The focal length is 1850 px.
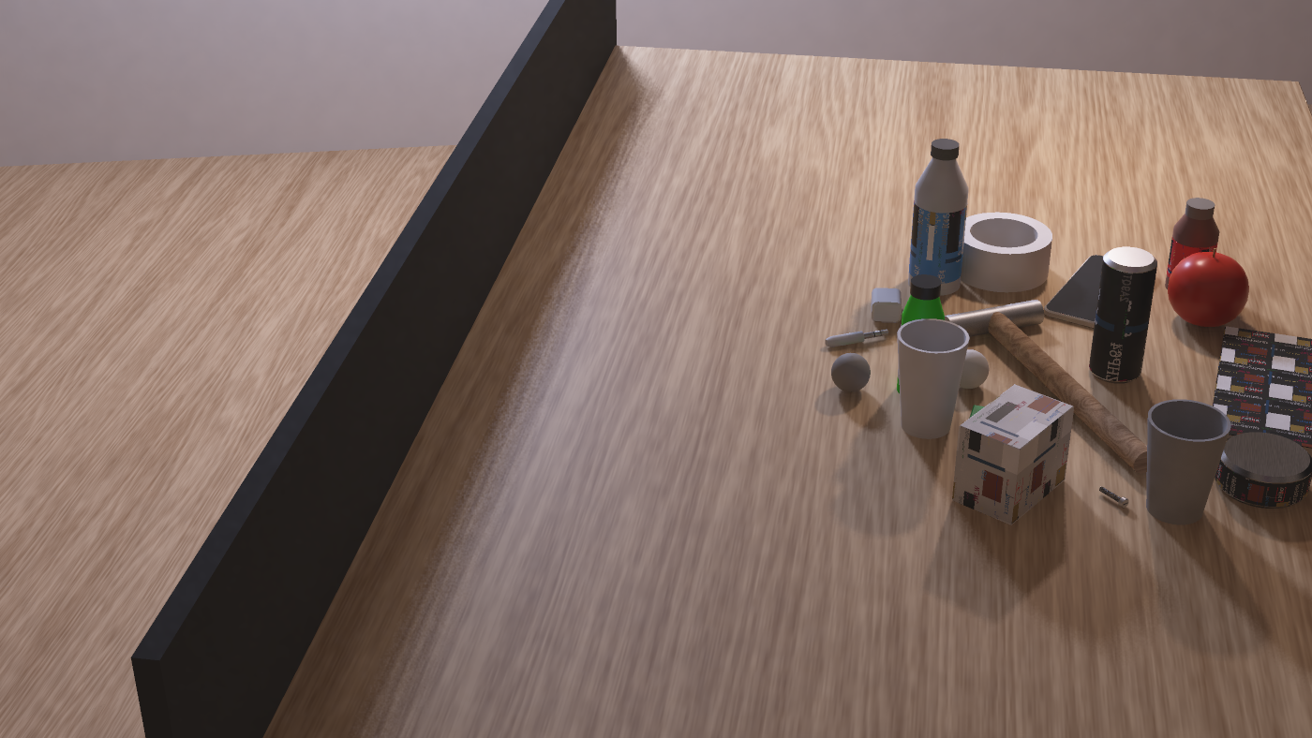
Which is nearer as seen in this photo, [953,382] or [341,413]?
[341,413]

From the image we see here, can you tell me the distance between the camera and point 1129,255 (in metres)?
1.85

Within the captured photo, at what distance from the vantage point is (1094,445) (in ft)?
5.89

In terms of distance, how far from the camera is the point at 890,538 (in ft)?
5.45

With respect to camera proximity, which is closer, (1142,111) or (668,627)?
(668,627)

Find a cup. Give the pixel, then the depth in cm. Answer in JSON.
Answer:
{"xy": [930, 375], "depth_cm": 176.0}

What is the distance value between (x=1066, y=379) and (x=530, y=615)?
2.049 ft

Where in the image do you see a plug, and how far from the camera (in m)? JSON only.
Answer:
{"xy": [886, 305], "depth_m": 1.998}

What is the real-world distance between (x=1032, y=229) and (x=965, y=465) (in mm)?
512

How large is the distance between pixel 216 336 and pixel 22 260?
627mm

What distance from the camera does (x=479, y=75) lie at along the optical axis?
4.69 meters

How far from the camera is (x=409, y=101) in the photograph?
470.4 centimetres

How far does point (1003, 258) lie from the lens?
6.729 feet

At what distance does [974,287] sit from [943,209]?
117mm

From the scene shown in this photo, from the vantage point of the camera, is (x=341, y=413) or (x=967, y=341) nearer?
(x=341, y=413)

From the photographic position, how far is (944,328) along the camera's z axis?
5.909ft

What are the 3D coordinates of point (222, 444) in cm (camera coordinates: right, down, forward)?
(-82.7, 14.4, 352.8)

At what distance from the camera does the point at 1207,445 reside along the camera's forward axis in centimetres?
162.3

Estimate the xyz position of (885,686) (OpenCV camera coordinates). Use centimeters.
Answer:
(18.4, 25.5, 148.2)
